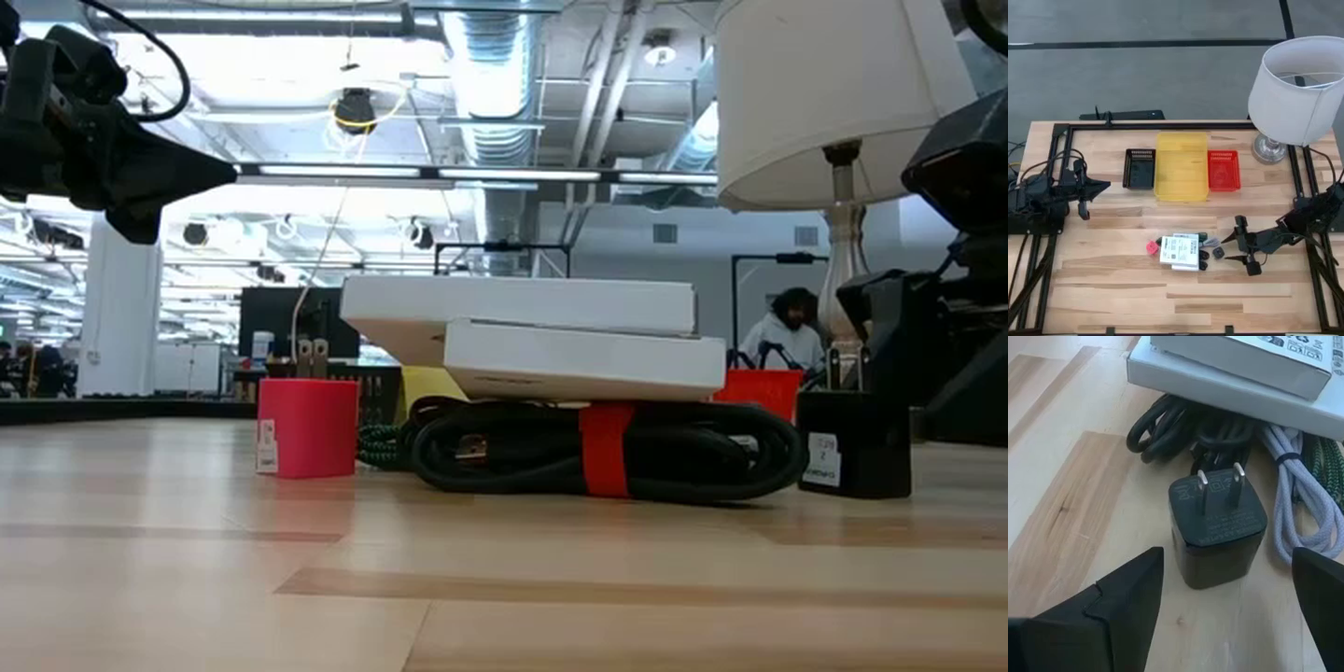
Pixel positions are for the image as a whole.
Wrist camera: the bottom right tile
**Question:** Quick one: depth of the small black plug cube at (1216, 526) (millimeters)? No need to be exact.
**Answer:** 105

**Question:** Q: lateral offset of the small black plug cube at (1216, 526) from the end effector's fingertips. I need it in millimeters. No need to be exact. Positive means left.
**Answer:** 5

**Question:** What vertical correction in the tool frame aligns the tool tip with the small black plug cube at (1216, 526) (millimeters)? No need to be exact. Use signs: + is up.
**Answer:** 12

